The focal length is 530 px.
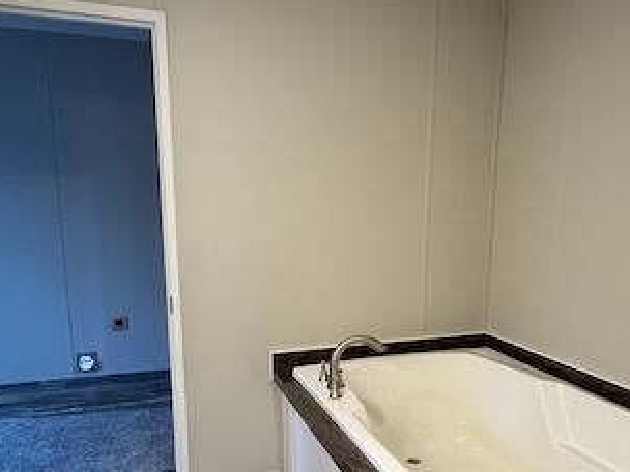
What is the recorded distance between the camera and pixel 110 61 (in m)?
3.60

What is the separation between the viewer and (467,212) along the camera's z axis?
2.48 m

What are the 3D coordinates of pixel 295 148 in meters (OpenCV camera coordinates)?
(-0.07, -0.34, 2.23)

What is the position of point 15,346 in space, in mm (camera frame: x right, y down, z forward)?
(-1946, 749, 3430)

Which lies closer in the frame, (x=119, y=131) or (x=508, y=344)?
(x=508, y=344)

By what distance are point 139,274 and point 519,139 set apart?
258 cm

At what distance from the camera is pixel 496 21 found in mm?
2458

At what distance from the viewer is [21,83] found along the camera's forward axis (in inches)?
134

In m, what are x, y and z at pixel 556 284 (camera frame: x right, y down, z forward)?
(1.00, 0.21, 2.12)

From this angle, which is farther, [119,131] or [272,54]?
[119,131]

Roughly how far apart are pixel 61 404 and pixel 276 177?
2.20 metres

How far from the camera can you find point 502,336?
2459 millimetres

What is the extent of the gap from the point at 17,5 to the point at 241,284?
1.22 m

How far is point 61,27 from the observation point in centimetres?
338

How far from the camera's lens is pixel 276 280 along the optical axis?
7.37ft

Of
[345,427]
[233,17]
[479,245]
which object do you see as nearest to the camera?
[345,427]

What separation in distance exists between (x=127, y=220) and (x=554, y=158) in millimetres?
2683

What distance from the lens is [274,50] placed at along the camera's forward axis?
7.19ft

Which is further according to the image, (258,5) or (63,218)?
(63,218)

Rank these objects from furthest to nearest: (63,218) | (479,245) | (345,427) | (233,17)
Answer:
(63,218)
(479,245)
(233,17)
(345,427)

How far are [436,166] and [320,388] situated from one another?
1.13 metres

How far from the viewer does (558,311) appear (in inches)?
82.9

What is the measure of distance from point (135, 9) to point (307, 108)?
27.7 inches
